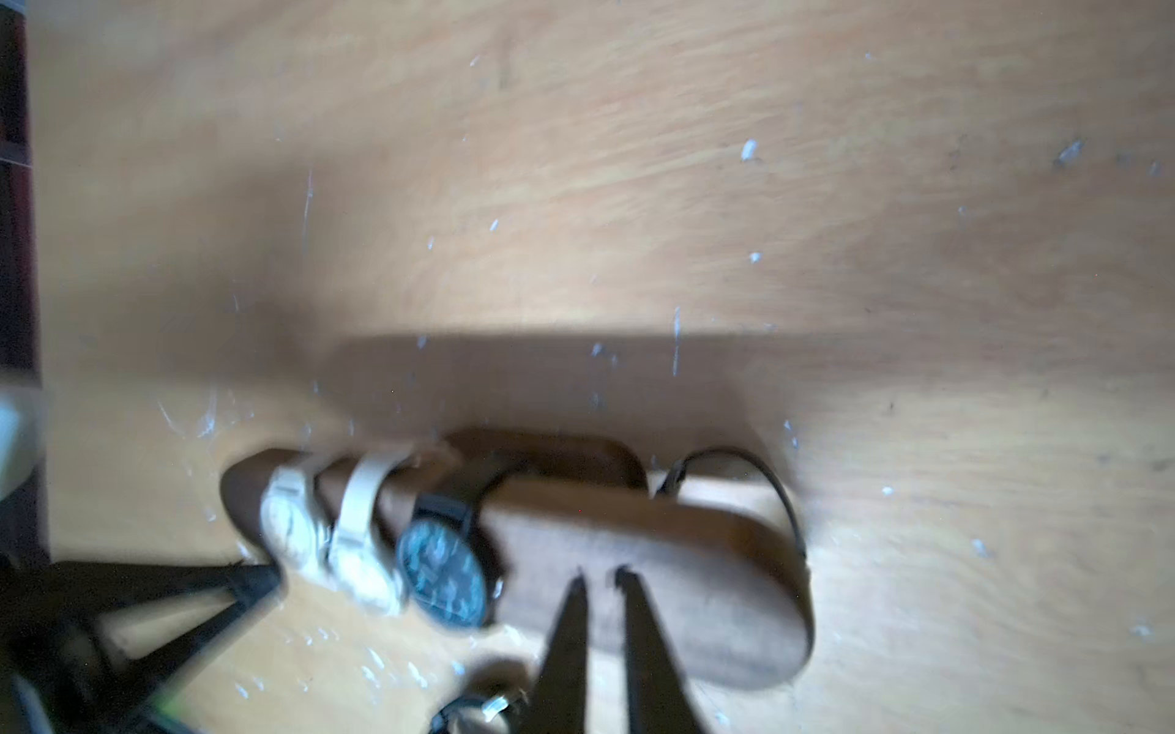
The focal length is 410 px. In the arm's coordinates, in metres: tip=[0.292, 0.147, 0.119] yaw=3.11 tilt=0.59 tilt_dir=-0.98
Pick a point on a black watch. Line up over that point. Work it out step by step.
Black watch: at (447, 559)
Going straight down, the gripper lands at: (629, 551)
Offset right in the picture ≈ -0.061 m
Offset up in the picture ≈ -0.010 m
Picture right, in the arm's axes = (cos(yaw), sin(yaw)) = (cos(3.11), sin(3.11)) = (-1.000, 0.032)
Picture up, in the arm's axes = (-sin(yaw), cos(yaw)) = (-0.032, -1.000)
Move = offset right * picture right + offset up * picture up = -0.061 * (-1.000, 0.032) + (-0.010) * (-0.032, -1.000) = (0.061, 0.008) m
Goal = tip + move = (0.292, 0.147) + (0.061, 0.008) = (0.353, 0.155) m
Distance to move = sqrt(0.061^2 + 0.008^2) = 0.062 m
Lined up before the move (within 0.02 m)? 0.062 >= 0.02, so no
